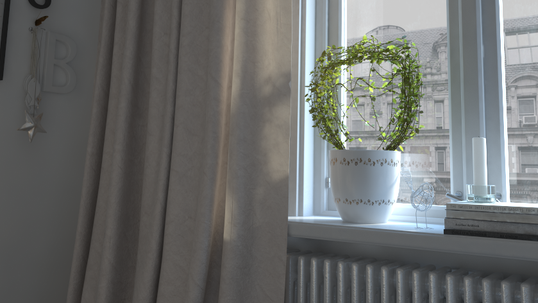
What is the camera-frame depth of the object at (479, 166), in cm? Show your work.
Edge pixels: (481, 137), (481, 202)
Physical span across the view ≈ 17.2 cm
Span in pixels = 202 - 137 = 65 px
Focal length ≈ 570 px
Distance = focal length * physical span / span in pixels = 570 * 17.2 / 65 = 150.8 cm
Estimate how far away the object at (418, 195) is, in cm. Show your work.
Edge pixels: (408, 168), (425, 227)
Physical span across the view ≈ 17.2 cm
Span in pixels = sqrt((425 - 408)^2 + (227 - 168)^2) = 61 px
Distance = focal length * physical span / span in pixels = 570 * 17.2 / 61 = 160.7 cm
